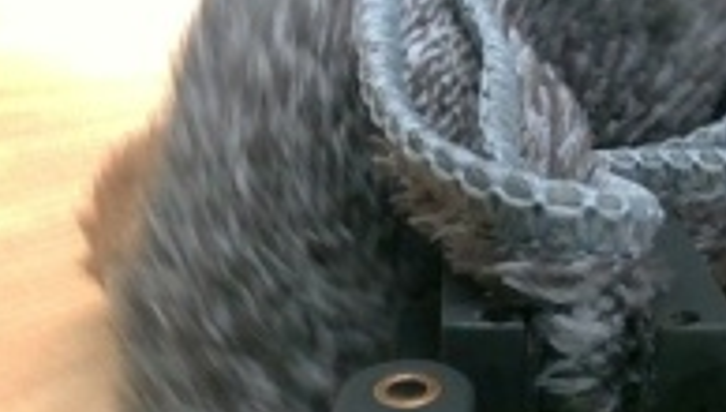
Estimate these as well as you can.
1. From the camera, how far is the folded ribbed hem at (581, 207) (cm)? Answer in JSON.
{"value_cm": 8.1}
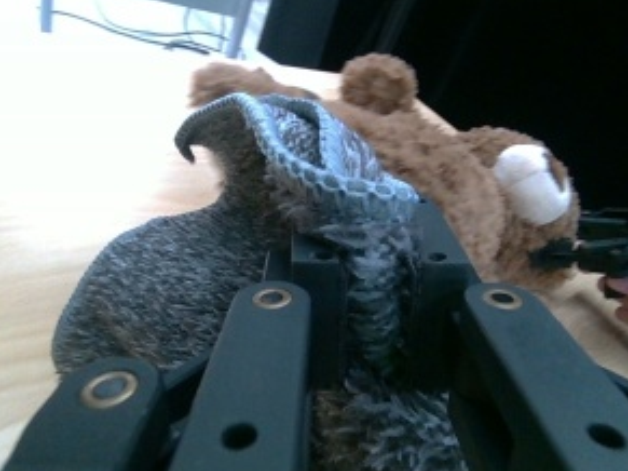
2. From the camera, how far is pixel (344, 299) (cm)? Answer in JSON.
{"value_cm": 9.0}
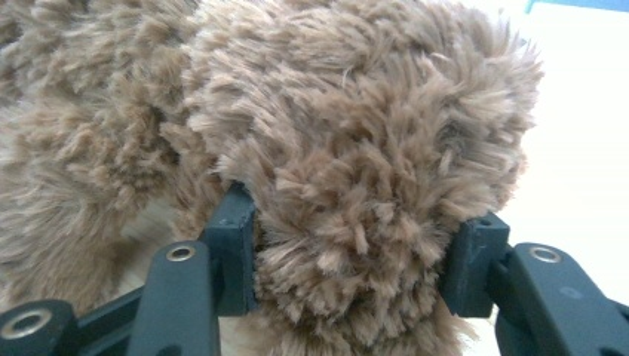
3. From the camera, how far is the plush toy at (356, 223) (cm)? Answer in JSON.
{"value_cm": 7.3}
